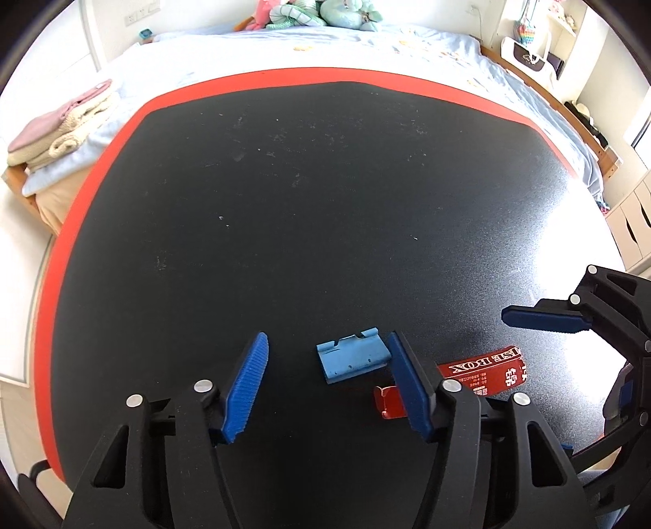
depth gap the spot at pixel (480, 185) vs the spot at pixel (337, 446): 3.2 inches
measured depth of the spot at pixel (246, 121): 8.0 inches
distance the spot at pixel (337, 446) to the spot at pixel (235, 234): 5.3 inches
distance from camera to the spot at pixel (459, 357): 4.9 inches
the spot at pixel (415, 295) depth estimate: 5.4 inches
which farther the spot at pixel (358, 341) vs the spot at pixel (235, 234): the spot at pixel (235, 234)
